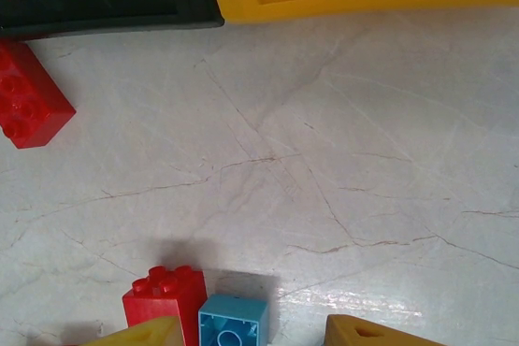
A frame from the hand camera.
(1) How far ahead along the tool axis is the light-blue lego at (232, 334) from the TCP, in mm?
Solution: Roughly 72 mm ahead of the tips.
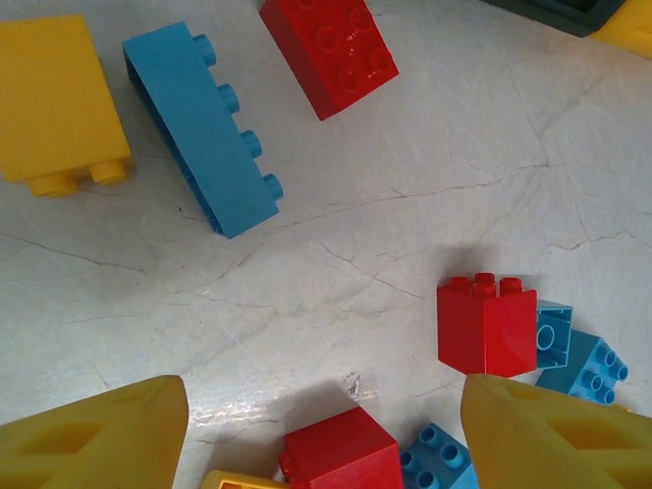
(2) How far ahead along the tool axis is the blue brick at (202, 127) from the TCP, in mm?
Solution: Roughly 56 mm ahead of the tips.
